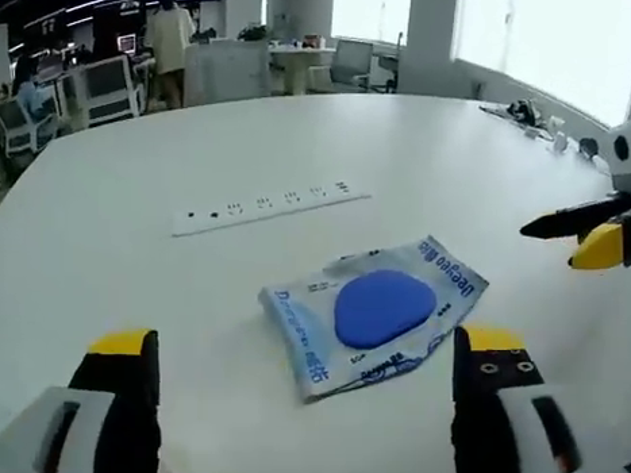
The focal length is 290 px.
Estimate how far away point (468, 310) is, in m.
0.247
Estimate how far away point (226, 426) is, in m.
0.161
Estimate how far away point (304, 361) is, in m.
0.199
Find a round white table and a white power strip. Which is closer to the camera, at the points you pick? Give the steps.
Round white table: at (135, 277), depth ≈ 27.2 cm
White power strip: at (270, 207), depth ≈ 39.3 cm
Comparison: 27.2 < 39.3
Closer to the camera: round white table
